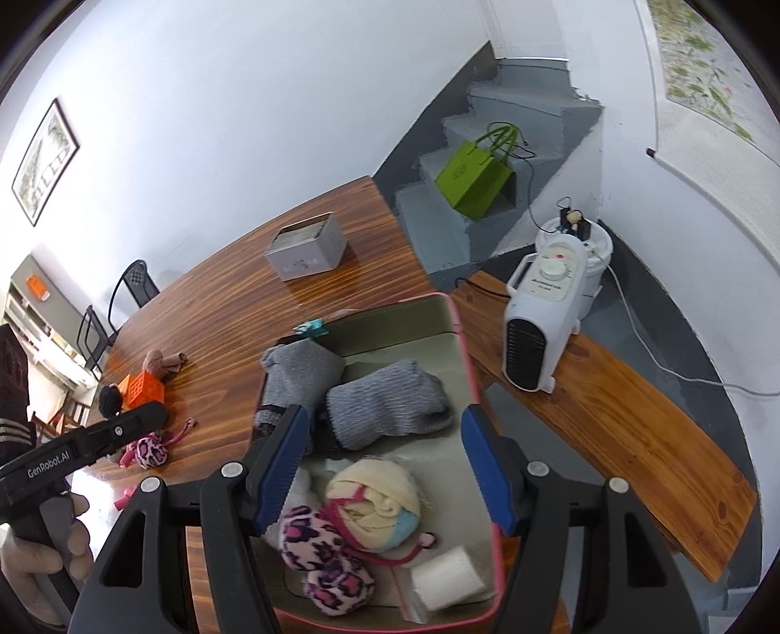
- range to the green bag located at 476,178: 89.8 centimeters
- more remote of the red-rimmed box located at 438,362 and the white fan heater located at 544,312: The white fan heater
